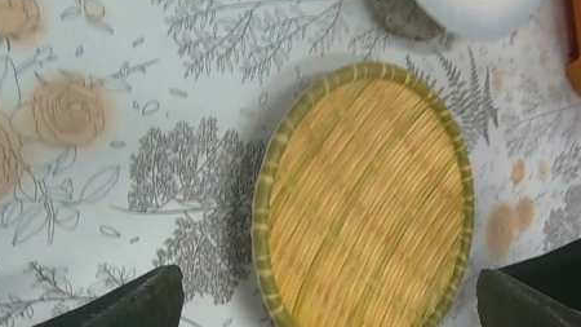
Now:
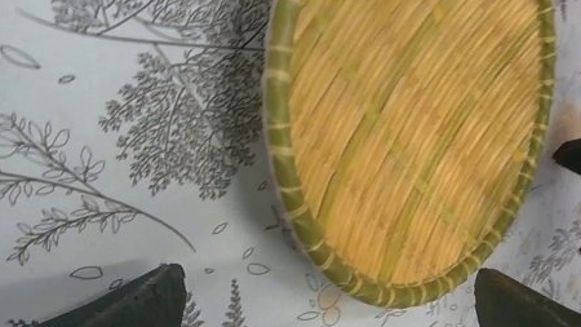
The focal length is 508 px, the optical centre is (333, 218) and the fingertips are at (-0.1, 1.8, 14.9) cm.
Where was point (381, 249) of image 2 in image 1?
out of view
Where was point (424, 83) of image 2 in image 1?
[369, 210]
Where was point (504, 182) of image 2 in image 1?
[442, 274]
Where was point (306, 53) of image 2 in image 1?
[279, 208]
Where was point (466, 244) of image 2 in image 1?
[414, 323]
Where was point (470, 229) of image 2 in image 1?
[416, 311]
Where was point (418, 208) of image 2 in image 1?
[372, 299]
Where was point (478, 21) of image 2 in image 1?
[407, 162]
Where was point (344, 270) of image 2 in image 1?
out of view
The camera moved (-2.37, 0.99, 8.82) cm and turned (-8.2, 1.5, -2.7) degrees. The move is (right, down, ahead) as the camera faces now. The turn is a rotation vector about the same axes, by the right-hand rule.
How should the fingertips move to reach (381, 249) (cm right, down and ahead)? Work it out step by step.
In image 1: out of view, so can't triangulate
Estimated depth: about 20.5 cm
Right of the camera = (x - centre x) * depth / focal length = (381 - 333) * 20.5 / 508 = 1.9 cm
Down from the camera = (y - centre y) * depth / focal length = (249 - 218) * 20.5 / 508 = 1.3 cm
From the fingertips = (right, down, depth) - fingertips = (1.9, 1.3, 20.5) - (-0.1, 1.8, 14.9) = (2.0, -0.5, 5.6) cm
If I closed now, would that point be between the fingertips? no
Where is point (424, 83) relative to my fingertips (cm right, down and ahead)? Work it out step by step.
In image 1: (369, 210)
Lens distortion: small
Without the rotation = (369, 210) rotated by (8.2, -1.5, 2.7) degrees = (358, 138)
Shift in x = 358 - 424 = -66 px
Pixels from centre = 358 - 333 = 25 px
Depth = (focal length * move right - pixels from centre * move ahead) / shift = (508 * (-2.37) - 25 * 8.82) / (-66) = (-1203.96 - 220.5) / (-66) = -1424.46 / (-66) = 21.6 cm
Right of the camera = (x - centre x) * depth / focal length = (424 - 333) * 21.6 / 508 = 3.9 cm
Down from the camera = (y - centre y) * depth / focal length = (83 - 218) * 21.6 / 508 = -5.7 cm
From the fingertips = (right, down, depth) - fingertips = (3.9, -5.7, 21.6) - (-0.1, 1.8, 14.9) = (4.0, -7.5, 6.7) cm
If I closed now, would that point be between the fingertips? no
